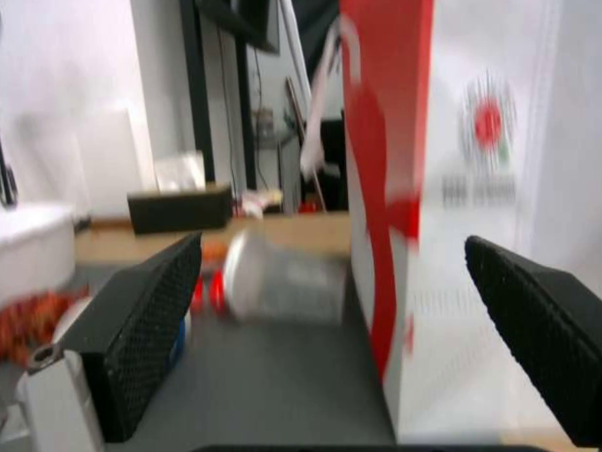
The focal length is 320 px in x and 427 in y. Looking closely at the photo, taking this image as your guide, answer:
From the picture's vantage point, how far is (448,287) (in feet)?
0.736

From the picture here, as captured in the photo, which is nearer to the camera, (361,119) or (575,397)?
(575,397)

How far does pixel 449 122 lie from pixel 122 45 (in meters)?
0.847

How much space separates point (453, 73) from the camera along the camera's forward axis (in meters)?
0.195

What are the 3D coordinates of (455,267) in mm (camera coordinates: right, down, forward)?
(109, 22, 222)

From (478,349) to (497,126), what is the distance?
4.84 inches

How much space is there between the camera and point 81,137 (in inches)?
32.19

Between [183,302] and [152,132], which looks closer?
[183,302]

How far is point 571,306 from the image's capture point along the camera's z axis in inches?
3.06

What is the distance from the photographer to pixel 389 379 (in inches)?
10.62

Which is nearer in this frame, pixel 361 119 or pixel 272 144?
pixel 361 119

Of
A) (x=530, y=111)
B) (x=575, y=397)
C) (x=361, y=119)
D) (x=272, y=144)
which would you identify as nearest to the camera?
(x=575, y=397)

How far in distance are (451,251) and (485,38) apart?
10.4 cm

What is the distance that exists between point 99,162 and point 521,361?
954mm

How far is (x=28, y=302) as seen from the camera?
0.461 metres

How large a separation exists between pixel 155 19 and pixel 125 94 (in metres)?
0.180

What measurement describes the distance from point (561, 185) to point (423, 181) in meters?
0.097

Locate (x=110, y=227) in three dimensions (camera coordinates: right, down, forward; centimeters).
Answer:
(-51.3, 0.3, 84.9)

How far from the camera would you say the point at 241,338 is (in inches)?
15.91

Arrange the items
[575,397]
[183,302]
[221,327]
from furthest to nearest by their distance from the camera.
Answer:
1. [221,327]
2. [183,302]
3. [575,397]

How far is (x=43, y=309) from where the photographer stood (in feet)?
1.430

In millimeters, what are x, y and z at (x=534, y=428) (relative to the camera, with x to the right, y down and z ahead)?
(185, 120, 244)

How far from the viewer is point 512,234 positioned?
0.721ft
